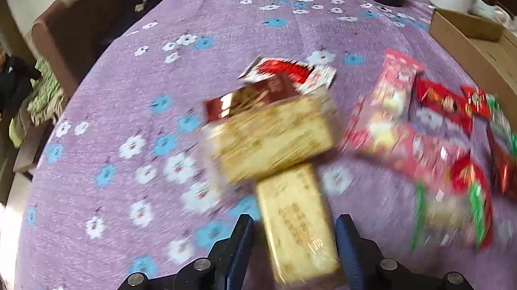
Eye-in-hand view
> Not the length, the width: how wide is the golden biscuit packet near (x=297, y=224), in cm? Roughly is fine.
4 cm
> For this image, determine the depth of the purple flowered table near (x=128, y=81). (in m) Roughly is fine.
0.20 m
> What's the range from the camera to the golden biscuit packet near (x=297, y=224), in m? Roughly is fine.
0.12 m
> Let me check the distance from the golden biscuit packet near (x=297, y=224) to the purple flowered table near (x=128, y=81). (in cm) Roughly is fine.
24 cm
